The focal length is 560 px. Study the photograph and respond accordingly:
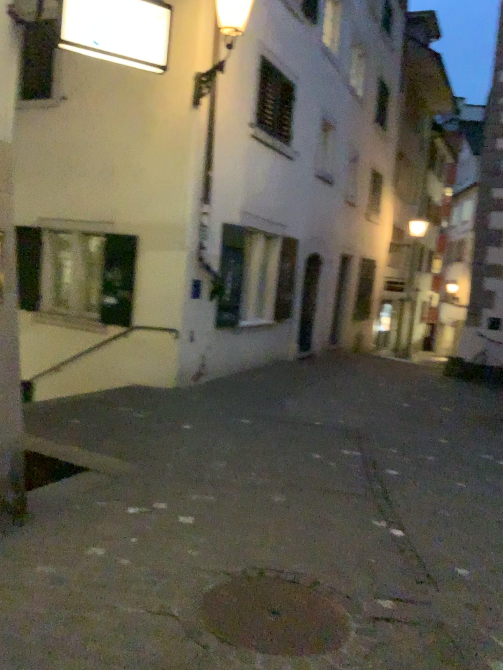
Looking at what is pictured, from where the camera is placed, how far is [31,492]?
4.03 metres

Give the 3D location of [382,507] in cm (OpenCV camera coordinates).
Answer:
(101, 138, 428)

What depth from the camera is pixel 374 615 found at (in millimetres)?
2730

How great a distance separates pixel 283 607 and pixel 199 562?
0.57m

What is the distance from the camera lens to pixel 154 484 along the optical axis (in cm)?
436

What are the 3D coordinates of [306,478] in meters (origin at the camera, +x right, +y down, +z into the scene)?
(0.48, 1.30, 4.82)

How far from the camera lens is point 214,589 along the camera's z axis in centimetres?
278

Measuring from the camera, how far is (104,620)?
7.77ft

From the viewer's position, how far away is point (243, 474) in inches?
188

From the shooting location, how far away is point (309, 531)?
146 inches

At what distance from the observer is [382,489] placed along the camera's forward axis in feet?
15.4

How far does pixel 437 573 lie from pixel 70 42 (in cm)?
396

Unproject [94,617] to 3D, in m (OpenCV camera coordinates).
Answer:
(-0.66, 1.23, 2.38)

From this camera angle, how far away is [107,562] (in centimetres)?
293

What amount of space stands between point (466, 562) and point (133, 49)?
3.92 meters
